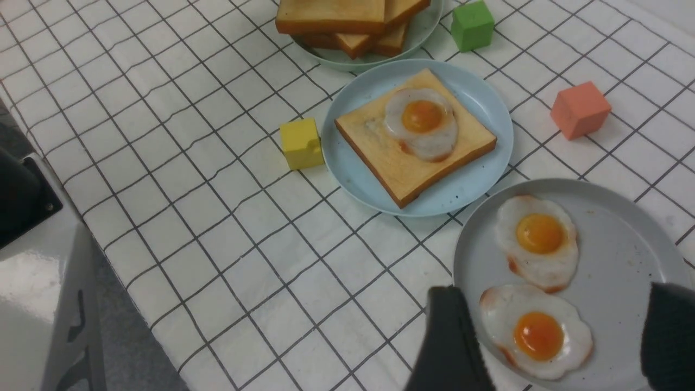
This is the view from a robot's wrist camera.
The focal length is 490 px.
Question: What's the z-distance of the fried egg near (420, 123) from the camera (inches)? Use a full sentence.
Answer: In camera coordinates, the fried egg near (420, 123) has a depth of 18.9 in.

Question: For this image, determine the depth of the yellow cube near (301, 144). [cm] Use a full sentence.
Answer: From the lens, the yellow cube near (301, 144) is about 47.2 cm away.

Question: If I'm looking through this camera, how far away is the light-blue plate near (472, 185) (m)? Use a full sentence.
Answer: The light-blue plate near (472, 185) sits 0.470 m from the camera.

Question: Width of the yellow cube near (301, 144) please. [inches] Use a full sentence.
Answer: In reality, the yellow cube near (301, 144) is 1.5 in wide.

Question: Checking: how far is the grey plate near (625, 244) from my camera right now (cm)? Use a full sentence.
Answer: The range from the camera to the grey plate near (625, 244) is 43.0 cm.

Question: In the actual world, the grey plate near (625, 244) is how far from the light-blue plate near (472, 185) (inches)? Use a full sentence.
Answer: The light-blue plate near (472, 185) lies at a distance from the grey plate near (625, 244) of about 5.5 in.

